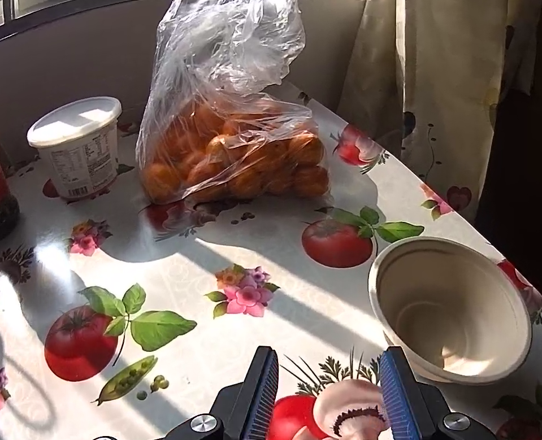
From this vantage point, how far off is the tablecloth @ (x=193, y=285)? No need to be exact. -> 282 millimeters
So how far away from us is the beige paper bowl @ (x=450, y=310) in this picture? No need to be exact. -> 259 millimeters
For the spot at (x=198, y=242) and the spot at (x=59, y=356), how much farther from the camera is the first? No need to be exact. -> 99 millimeters
Guess how far the white lidded tub @ (x=77, y=147) is from the lens. No need to be exact. -> 326 millimeters
